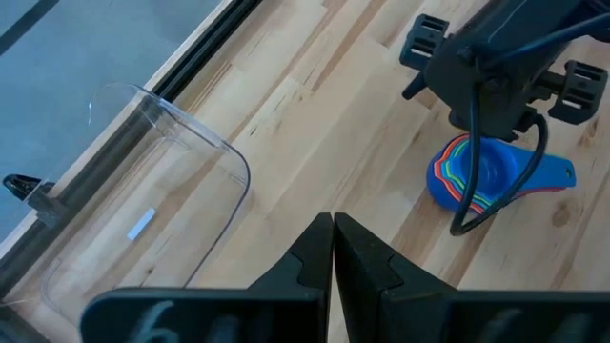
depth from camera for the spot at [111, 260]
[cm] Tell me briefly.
34.5 cm, roughly.

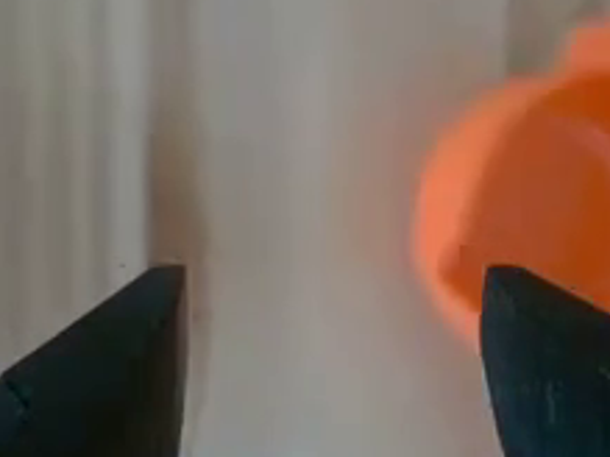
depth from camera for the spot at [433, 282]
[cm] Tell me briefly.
24.0 cm, roughly.

